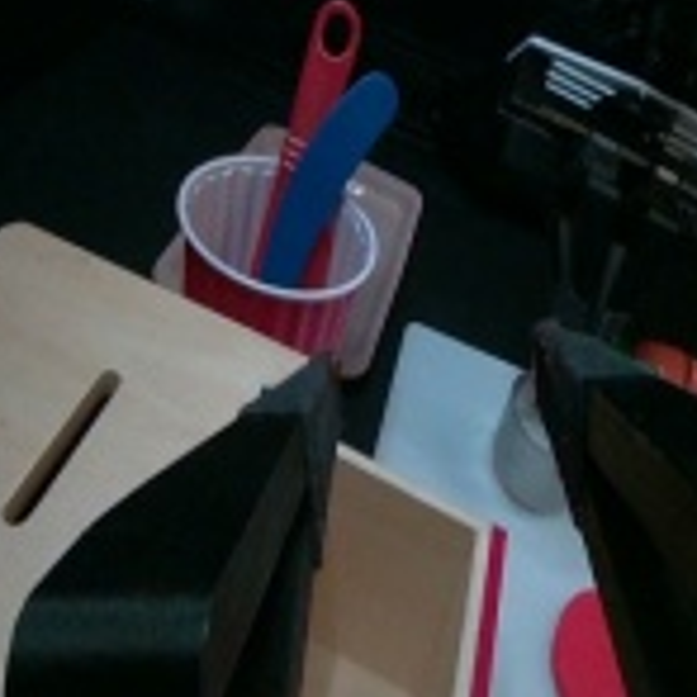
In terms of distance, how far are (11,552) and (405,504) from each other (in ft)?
0.383

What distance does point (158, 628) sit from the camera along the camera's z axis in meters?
0.076

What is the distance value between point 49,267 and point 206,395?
2.77 inches

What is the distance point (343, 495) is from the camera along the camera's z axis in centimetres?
25.9

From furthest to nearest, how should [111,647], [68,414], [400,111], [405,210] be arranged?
[400,111]
[405,210]
[68,414]
[111,647]

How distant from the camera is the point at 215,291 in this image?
30.1 centimetres

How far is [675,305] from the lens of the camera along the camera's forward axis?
0.524 meters

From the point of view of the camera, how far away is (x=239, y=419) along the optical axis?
4.58 inches

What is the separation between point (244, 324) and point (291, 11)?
45.2cm

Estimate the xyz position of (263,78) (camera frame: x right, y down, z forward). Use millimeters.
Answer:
(-70, -167, 605)

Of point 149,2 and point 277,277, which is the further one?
point 149,2

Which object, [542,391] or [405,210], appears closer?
[542,391]

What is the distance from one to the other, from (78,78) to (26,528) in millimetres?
396

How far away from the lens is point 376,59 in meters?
0.674

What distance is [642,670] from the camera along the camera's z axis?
10.6cm

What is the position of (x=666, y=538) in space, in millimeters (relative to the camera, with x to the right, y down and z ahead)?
(39, 18, 90)

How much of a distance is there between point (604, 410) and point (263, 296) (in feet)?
0.663

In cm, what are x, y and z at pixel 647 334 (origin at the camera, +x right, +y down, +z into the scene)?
(20.4, -0.7, 49.2)

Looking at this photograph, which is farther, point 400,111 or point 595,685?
point 400,111

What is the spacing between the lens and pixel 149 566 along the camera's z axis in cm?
8.2

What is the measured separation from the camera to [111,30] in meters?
0.598

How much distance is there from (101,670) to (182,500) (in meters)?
0.022

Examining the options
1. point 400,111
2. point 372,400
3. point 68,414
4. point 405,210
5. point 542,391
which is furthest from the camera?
point 400,111
